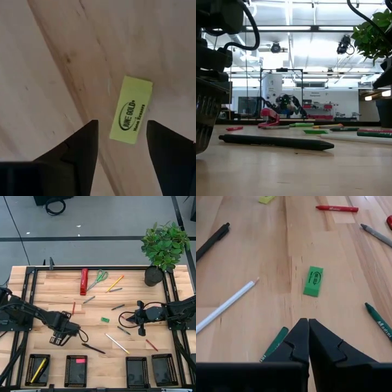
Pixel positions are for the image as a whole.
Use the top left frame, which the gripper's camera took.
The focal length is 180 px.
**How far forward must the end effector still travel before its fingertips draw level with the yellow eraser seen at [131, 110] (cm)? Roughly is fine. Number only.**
2

